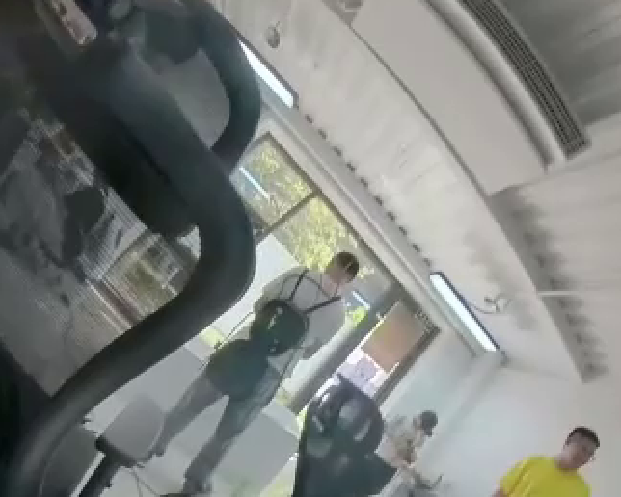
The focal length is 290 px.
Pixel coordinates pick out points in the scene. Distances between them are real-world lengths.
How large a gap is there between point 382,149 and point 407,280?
250.7cm

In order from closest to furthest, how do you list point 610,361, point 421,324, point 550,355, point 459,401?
point 610,361
point 550,355
point 459,401
point 421,324

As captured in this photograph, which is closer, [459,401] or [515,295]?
[515,295]

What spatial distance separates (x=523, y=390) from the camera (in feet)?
12.231

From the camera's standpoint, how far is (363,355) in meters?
5.220

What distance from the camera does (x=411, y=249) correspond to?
16.827 feet

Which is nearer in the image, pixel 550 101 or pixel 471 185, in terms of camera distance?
pixel 550 101

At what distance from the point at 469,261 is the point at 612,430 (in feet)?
11.064

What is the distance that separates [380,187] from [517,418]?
458.3cm

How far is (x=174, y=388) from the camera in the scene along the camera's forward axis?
2680 mm

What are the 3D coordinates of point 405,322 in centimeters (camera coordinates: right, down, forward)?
(185.4, 144.1, 548.8)

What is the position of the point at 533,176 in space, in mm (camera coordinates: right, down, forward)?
(1694, -712, 1956)

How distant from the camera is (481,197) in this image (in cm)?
285.0

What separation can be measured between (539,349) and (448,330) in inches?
78.61

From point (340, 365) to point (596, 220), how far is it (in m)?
4.626

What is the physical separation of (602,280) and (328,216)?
455.6cm

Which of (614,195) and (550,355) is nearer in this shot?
(614,195)

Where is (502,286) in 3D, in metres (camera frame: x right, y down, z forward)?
(2.810, 0.432, 3.710)

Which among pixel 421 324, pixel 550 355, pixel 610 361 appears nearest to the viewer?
pixel 610 361

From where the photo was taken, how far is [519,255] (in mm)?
2837

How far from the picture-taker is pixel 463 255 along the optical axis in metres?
4.100

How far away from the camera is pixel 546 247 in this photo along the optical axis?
8.755 feet

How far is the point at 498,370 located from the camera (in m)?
4.622
